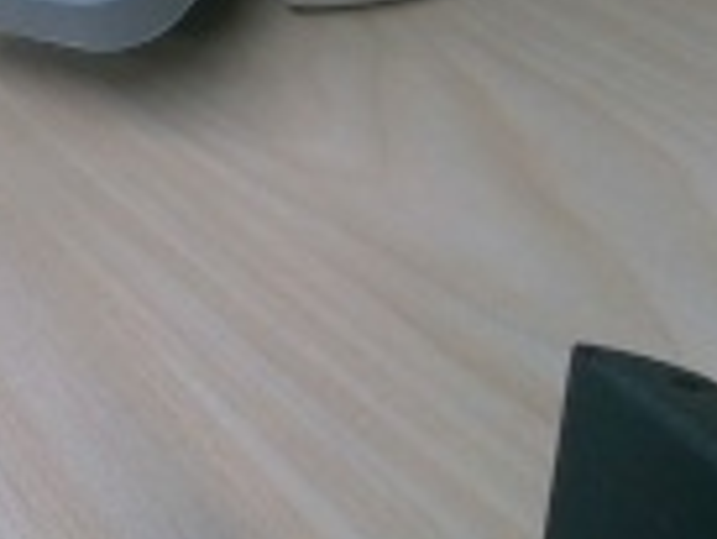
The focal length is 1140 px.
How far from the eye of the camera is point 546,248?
17.8cm

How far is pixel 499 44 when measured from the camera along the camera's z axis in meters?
0.204

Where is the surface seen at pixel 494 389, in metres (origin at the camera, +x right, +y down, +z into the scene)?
(0.018, 0.017, 0.165)

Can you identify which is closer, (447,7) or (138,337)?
(138,337)

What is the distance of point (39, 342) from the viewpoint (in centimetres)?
18.1

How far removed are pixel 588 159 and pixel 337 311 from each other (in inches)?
1.78

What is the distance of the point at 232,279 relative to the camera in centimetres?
18.3

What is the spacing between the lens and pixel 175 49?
0.218 m

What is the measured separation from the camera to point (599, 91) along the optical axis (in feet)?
0.639

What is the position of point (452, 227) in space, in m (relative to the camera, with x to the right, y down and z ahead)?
(0.014, -0.006, 0.183)

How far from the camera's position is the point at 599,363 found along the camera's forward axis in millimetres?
100

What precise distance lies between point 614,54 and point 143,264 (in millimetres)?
84

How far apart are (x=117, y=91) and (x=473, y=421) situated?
0.317ft

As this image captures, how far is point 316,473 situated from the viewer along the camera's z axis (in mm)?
161

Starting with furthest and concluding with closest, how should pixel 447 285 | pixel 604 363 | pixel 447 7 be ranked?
pixel 447 7
pixel 447 285
pixel 604 363

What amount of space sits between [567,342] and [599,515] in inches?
2.80

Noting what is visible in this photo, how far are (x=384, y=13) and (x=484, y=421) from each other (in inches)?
3.36

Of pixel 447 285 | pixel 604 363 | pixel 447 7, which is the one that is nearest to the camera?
pixel 604 363

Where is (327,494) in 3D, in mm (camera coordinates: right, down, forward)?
(-5, 31, 159)

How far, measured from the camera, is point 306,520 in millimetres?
157

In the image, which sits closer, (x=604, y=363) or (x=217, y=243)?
(x=604, y=363)
